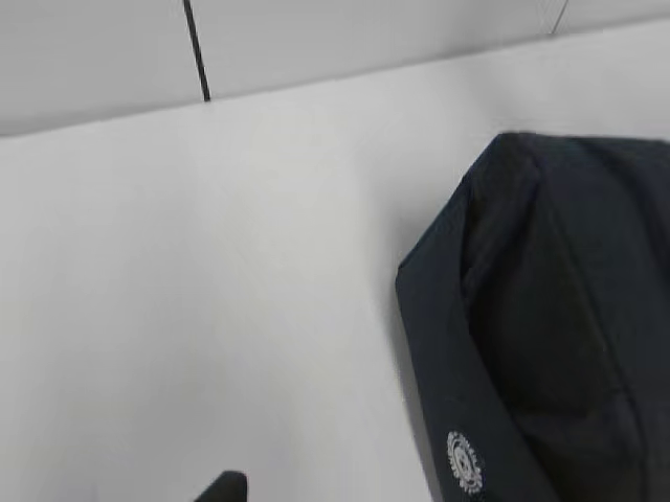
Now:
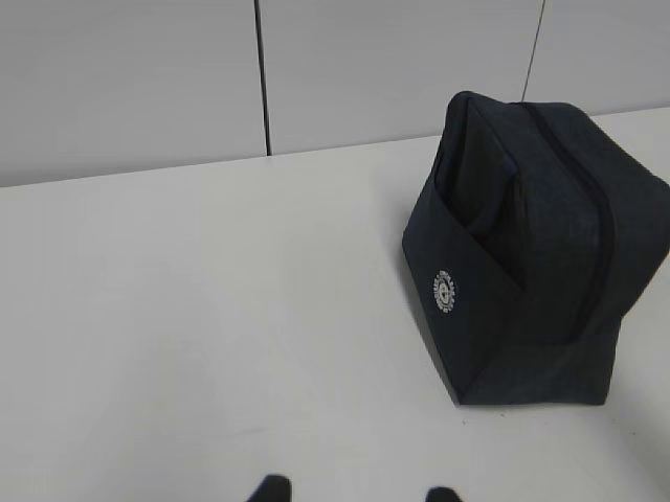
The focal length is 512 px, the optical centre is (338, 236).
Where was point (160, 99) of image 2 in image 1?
out of view
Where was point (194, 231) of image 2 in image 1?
[83, 368]
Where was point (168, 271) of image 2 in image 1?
[58, 443]
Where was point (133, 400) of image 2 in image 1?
out of view
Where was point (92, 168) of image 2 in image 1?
out of view
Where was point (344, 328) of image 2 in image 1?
out of view
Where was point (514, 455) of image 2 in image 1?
out of view
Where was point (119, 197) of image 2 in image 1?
out of view
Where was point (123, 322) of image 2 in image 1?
out of view
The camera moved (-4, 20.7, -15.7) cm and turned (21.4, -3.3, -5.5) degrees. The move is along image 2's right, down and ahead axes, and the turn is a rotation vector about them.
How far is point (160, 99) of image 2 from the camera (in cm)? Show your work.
Match in image 1: out of view, so can't triangulate
Estimated depth: about 51.7 cm
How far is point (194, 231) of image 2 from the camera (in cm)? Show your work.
Match in image 1: (83, 368)
Lens distortion: small
Without the rotation = (83, 368) rotated by (-21.4, 3.3, 5.5) degrees = (55, 567)
Parallax in y = 567 - 231 = 336 px
Pixels from centre = 567 - 236 = 331 px
Depth = (focal length * move down - pixels from centre * move ahead) / parallax = (512 * 20.7 - 331 * (-15.7)) / 336 = (10598.4 - (-5196.7)) / 336 = 15795.1 / 336 = 47.0 cm
